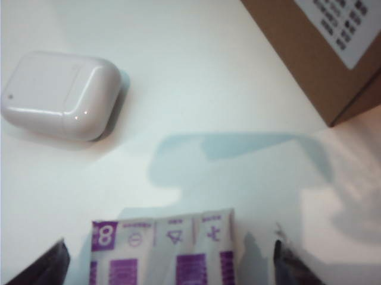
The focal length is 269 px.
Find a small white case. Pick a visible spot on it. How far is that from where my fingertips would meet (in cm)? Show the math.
Where the fingertips would meet: at (169, 251), depth ≈ 9.5 cm
Small white case: at (60, 95), depth ≈ 12.4 cm
Ahead = object depth - fingertip depth = 12.4 - 9.5 = 2.9 cm
Right of the fingertips ≈ -5.3 cm
Down from the fingertips ≈ -6.0 cm
Total distance = sqrt(ahead^2 + right^2 + down^2) = sqrt(2.9^2 + (-5.3)^2 + (-6.0)^2) = 8.5 cm
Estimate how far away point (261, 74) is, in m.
0.14
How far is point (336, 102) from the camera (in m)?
0.12
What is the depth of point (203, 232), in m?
0.09
